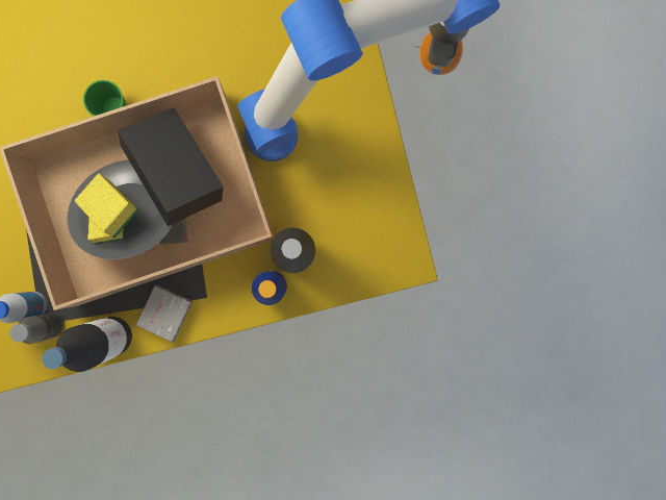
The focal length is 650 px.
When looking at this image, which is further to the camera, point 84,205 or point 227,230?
point 227,230

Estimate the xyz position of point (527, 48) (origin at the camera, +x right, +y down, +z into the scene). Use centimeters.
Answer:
(63.8, -66.3, 215.7)

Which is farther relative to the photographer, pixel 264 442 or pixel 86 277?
pixel 264 442

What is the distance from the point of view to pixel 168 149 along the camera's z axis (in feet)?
3.781

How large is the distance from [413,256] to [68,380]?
52.31 inches

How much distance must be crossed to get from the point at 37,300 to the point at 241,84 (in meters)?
0.563

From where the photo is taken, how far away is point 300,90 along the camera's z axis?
0.929 metres

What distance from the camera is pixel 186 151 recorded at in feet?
3.800

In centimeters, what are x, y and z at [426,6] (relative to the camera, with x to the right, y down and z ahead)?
(12.1, -31.7, 85.5)

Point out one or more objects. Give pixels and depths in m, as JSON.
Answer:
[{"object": "box", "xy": [171, 166], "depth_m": 1.142}, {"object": "bottle", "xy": [292, 250], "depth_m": 0.977}, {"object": "cup", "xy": [103, 97], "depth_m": 1.249}]

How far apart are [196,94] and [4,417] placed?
4.657 feet

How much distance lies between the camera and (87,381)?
207.0 centimetres

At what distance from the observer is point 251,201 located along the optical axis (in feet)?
4.169

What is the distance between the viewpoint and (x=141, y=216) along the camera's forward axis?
3.908 feet

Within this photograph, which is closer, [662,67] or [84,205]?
[84,205]

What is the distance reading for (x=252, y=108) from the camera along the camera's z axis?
1.100 meters

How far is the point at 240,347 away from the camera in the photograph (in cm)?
209.4

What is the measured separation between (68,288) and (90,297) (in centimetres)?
11.0
